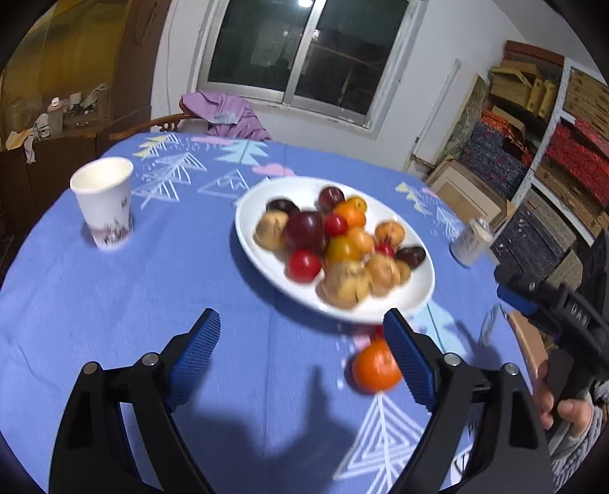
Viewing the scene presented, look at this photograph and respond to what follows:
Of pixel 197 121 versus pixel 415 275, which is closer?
pixel 415 275

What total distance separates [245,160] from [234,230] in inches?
8.41

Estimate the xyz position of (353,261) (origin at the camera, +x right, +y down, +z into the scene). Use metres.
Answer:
(0.055, 0.011, 0.241)

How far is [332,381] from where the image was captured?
174 millimetres

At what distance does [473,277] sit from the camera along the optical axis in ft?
1.198

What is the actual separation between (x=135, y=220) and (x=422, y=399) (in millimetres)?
321

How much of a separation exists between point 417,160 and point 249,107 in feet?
3.765

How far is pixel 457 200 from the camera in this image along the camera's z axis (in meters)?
1.180

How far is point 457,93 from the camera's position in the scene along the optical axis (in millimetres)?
1010

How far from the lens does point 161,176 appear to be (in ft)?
1.059

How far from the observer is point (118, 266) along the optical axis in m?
0.187

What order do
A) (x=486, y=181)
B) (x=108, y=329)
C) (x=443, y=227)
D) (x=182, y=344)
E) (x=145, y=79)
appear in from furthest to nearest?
(x=486, y=181)
(x=145, y=79)
(x=443, y=227)
(x=108, y=329)
(x=182, y=344)

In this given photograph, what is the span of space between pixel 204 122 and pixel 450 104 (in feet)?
4.998

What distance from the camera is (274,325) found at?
0.659ft

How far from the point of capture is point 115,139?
600mm

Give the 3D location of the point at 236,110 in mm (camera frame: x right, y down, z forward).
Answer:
(-283, -616, 866)

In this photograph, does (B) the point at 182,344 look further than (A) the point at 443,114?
No

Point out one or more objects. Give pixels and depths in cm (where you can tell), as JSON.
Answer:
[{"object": "drink can", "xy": [472, 241], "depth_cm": 35.0}, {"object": "white plate", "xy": [267, 262]}, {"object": "paper cup", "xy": [104, 201], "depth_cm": 15.7}]
